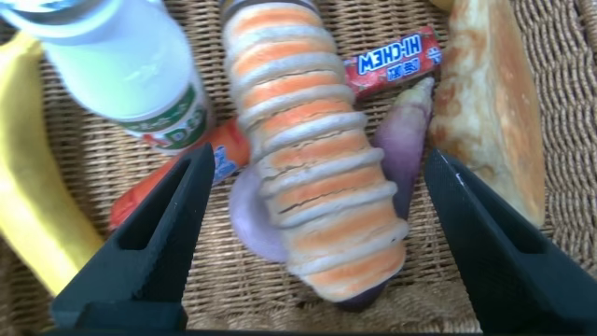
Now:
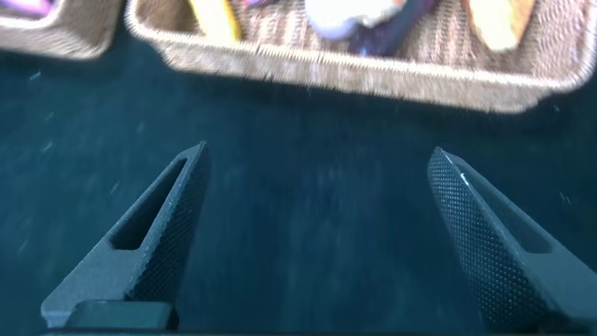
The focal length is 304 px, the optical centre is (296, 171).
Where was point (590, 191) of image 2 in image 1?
out of view
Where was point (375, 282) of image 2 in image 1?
out of view
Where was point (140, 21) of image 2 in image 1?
out of view
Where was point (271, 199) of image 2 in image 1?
out of view
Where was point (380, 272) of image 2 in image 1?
out of view
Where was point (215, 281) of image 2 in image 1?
out of view
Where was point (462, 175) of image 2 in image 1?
on the gripper
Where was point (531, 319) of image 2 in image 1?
on the gripper
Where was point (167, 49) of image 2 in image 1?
out of view
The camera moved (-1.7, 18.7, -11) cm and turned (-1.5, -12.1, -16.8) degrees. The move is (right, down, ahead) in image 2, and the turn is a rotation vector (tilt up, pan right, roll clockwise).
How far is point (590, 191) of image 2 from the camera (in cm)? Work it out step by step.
In image 1: out of view, so can't triangulate
Estimated depth ≈ 27.3 cm
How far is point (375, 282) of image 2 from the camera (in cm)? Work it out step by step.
In image 1: out of view, so can't triangulate
Estimated depth ≈ 29.1 cm
